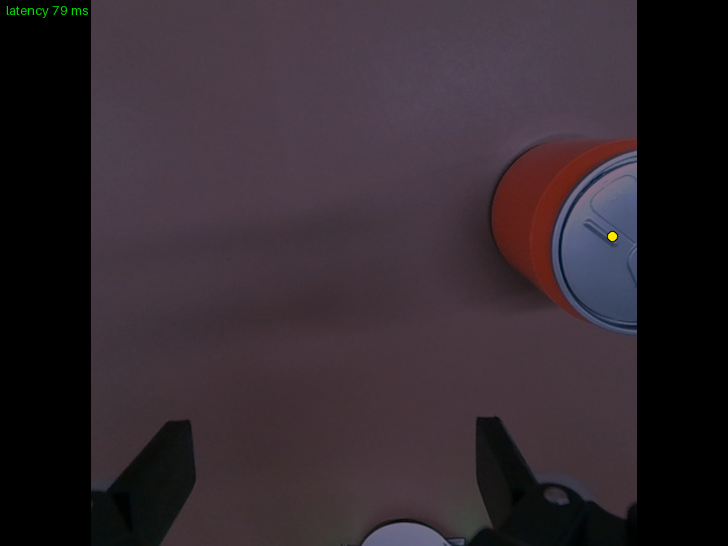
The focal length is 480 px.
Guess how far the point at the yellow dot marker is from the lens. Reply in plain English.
The point at the yellow dot marker sits about 0.412 metres away.
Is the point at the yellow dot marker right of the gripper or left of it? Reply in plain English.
Easy: right.
